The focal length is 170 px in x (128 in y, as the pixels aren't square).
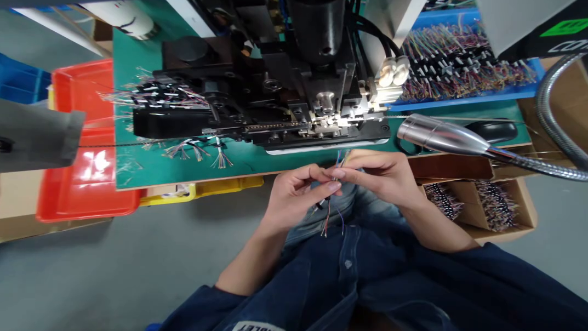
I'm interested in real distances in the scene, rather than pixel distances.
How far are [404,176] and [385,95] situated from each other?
0.13 metres

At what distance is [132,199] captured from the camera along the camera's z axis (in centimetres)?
59.0

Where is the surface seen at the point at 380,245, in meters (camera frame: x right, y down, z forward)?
(0.163, 0.202, 0.311)

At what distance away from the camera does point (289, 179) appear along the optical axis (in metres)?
0.24

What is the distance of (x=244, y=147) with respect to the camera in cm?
36.4

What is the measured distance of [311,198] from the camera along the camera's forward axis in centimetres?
21.9

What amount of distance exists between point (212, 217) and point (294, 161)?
105.5 centimetres

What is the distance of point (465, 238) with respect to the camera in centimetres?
24.6

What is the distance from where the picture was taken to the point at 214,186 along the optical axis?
27.38 inches

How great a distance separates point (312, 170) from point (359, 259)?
24.2cm

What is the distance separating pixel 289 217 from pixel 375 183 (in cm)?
12.0

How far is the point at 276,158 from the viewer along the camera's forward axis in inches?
13.59

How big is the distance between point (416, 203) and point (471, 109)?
302 mm

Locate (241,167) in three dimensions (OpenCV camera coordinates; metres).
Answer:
(-0.096, 0.004, 0.358)

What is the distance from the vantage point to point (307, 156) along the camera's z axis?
33.3 cm

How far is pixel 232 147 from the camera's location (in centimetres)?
36.9

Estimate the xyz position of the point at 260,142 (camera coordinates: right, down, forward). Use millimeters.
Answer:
(-48, -47, 276)
